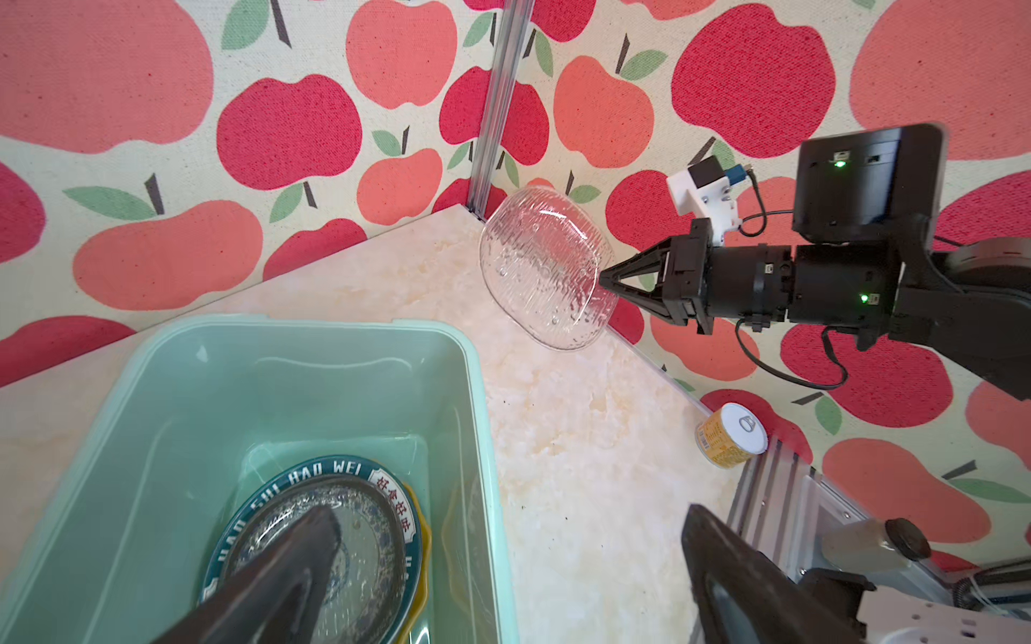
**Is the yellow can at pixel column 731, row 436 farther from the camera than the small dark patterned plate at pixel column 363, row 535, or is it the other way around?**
yellow can

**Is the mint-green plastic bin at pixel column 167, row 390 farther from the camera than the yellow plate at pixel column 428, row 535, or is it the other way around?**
yellow plate

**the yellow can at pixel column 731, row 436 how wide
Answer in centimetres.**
9.7

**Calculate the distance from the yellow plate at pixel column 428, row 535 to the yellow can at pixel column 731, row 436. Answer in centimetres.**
43.9

